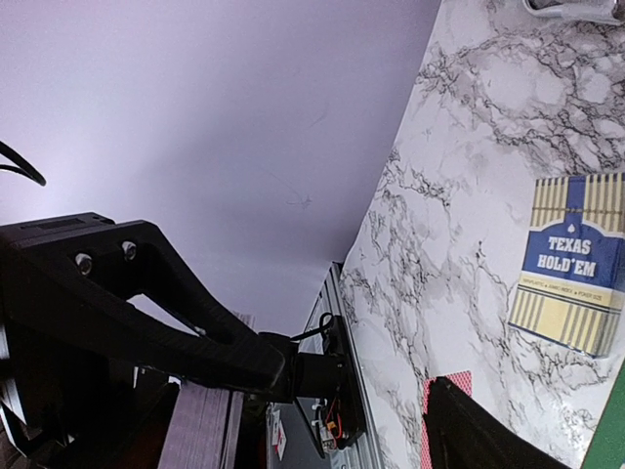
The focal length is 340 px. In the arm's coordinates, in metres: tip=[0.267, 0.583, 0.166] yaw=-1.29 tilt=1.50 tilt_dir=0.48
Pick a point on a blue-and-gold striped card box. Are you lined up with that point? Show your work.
Blue-and-gold striped card box: at (569, 297)
Where the gripper would land if it went straight down: (308, 402)
Gap right in the image ≈ 0.033 m
Gap up in the image ≈ 0.041 m
Image right, in the arm's axes = (cos(yaw), sin(yaw)) = (cos(-1.29), sin(-1.29)) = (0.277, -0.961)
Image up, in the arm's axes = (-sin(yaw), cos(yaw)) = (0.961, 0.277)
Move = gap right × image right + gap up × image up = 0.033 × (0.277, -0.961) + 0.041 × (0.961, 0.277) = (0.049, -0.020) m
Goal = tip + move = (0.267, 0.583) + (0.049, -0.020) = (0.316, 0.563) m
Distance to move = √(0.049² + (-0.020)²) = 0.053 m
Lined up (within 0.02 m)? 0.053 ≥ 0.02, so no
